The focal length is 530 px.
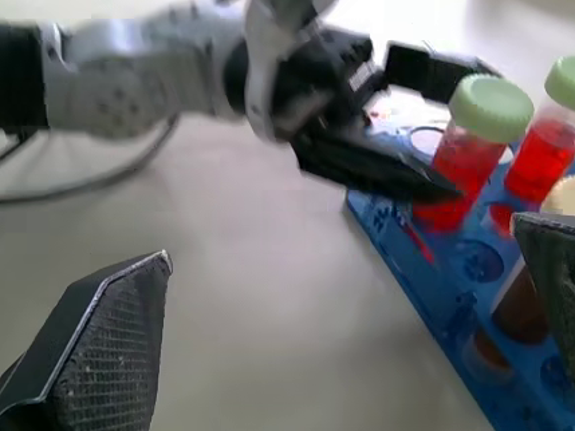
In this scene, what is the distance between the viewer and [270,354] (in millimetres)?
261

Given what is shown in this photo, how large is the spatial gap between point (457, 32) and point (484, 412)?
0.385 meters

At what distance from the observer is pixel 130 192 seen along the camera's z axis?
321 mm

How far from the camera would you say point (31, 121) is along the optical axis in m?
0.280

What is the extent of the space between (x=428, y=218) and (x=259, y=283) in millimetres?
96

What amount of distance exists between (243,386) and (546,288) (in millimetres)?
182

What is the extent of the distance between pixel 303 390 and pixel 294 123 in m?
0.127

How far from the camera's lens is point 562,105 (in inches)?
9.45

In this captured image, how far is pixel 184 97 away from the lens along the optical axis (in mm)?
281

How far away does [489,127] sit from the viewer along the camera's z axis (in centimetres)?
22.7

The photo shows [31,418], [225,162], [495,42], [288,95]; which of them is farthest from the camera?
[495,42]

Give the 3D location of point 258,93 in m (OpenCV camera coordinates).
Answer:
(-0.014, -0.057, 0.250)

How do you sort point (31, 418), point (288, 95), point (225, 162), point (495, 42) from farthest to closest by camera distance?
point (495, 42) > point (225, 162) > point (288, 95) > point (31, 418)

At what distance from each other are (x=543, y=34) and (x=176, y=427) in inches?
20.53

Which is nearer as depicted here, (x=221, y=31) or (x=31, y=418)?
(x=31, y=418)

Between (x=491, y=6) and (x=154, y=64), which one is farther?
(x=491, y=6)

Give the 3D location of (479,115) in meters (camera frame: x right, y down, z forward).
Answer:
(0.082, -0.043, 0.226)

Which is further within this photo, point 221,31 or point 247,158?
point 247,158

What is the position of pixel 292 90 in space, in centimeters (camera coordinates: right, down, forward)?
(0.3, -5.8, 24.7)

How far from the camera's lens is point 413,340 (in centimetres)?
27.7

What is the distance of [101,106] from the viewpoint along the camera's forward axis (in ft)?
0.909

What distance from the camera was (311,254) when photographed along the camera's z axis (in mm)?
310

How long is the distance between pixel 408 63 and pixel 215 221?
0.142 m
